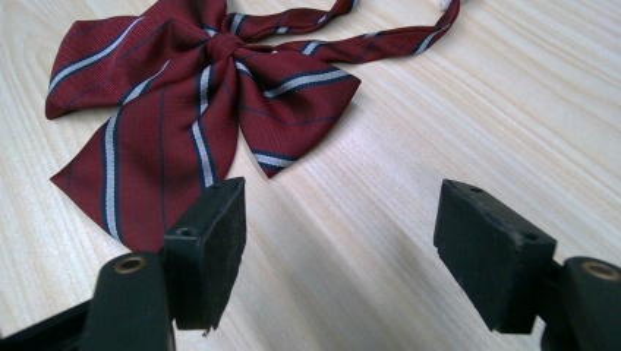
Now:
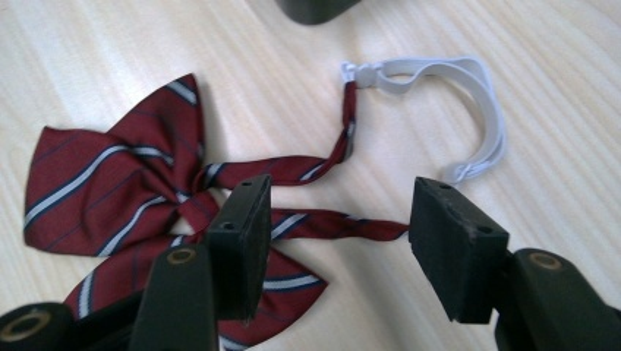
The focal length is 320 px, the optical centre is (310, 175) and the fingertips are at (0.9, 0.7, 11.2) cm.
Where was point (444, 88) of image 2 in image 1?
out of view
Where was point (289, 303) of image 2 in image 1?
[325, 97]
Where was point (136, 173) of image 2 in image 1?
[168, 23]
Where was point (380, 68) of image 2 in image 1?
out of view
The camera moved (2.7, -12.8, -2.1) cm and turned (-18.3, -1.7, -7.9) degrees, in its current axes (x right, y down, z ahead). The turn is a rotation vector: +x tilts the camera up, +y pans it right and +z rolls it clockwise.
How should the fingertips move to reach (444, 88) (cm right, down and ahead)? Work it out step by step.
In image 1: out of view, so can't triangulate
Depth: about 15.6 cm
Right of the camera = (x - centre x) * depth / focal length = (444 - 310) * 15.6 / 320 = 6.5 cm
Down from the camera = (y - centre y) * depth / focal length = (88 - 175) * 15.6 / 320 = -4.2 cm
From the fingertips = (right, down, depth) - fingertips = (6.5, -4.2, 15.6) - (0.9, 0.7, 11.2) = (5.6, -4.9, 4.4) cm
Between the fingers? no
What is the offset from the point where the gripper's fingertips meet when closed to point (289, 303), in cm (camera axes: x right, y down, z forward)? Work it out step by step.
In image 1: (325, 97)
Lens distortion: small
Corrected for the turn = (325, 97) rotated by (18.3, 1.7, 7.9) degrees = (357, -21)
Parallax in y = -21 - 303 = -324 px
Pixels from centre = -21 - 175 = -196 px
Depth = (focal length * move down - pixels from centre * move ahead) / parallax = (320 * (-12.8) - (-196) * (-2.1)) / (-324) = (-4096 - 411.6) / (-324) = -4507.6 / (-324) = 13.9 cm
Right of the camera = (x - centre x) * depth / focal length = (289 - 310) * 13.9 / 320 = -0.9 cm
Down from the camera = (y - centre y) * depth / focal length = (303 - 175) * 13.9 / 320 = 5.6 cm
From the fingertips = (right, down, depth) - fingertips = (-0.9, 5.6, 13.9) - (0.9, 0.7, 11.2) = (-1.8, 4.9, 2.7) cm
Between the fingers? no
